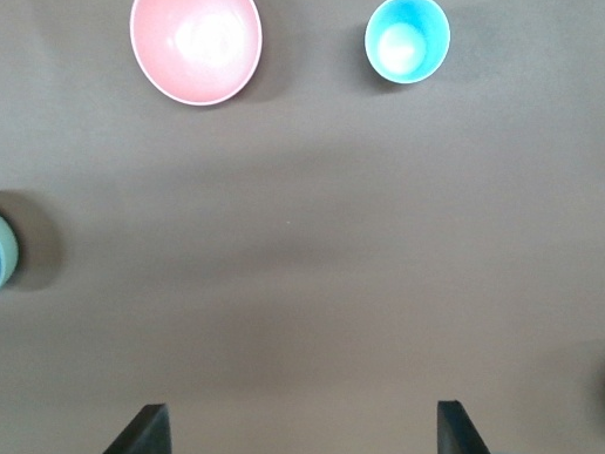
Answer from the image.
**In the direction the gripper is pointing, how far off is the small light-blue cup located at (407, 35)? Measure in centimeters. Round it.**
35 cm

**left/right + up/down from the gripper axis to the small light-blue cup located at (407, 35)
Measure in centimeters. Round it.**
9 cm to the right, 24 cm up

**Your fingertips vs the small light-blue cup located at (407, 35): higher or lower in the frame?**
lower

